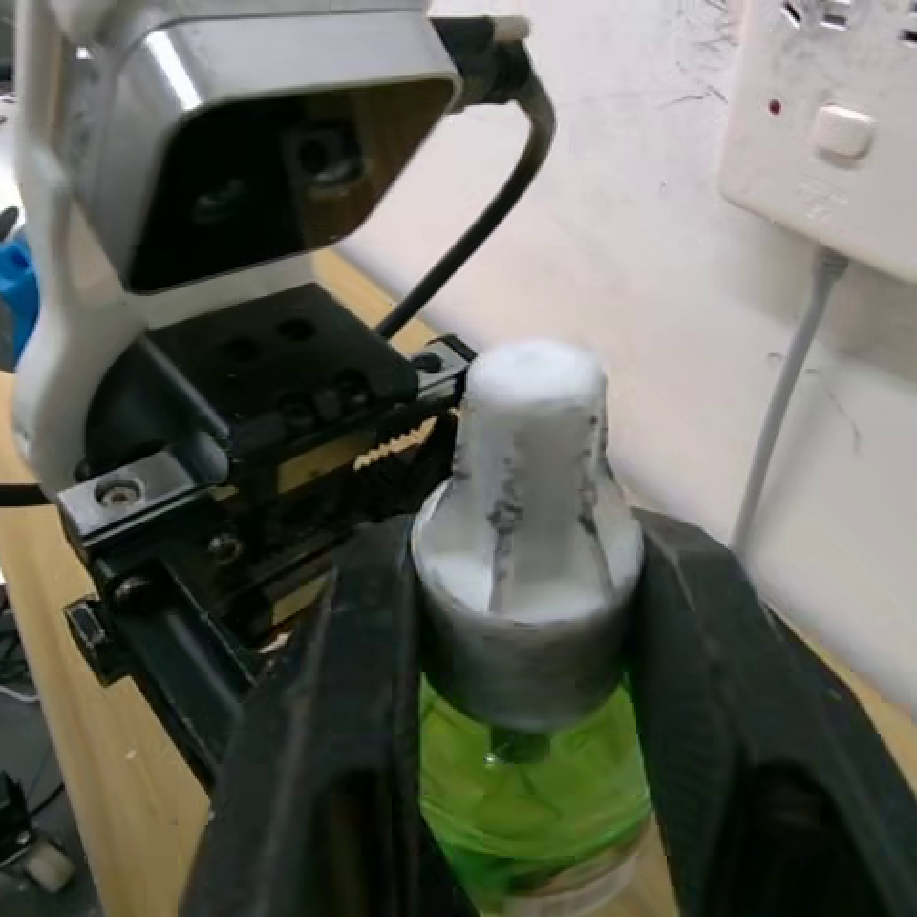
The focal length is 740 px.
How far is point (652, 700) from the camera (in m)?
0.08
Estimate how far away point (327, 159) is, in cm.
9.8
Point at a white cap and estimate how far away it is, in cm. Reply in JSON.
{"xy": [528, 505], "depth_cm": 7.4}
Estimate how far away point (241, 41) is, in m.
0.08
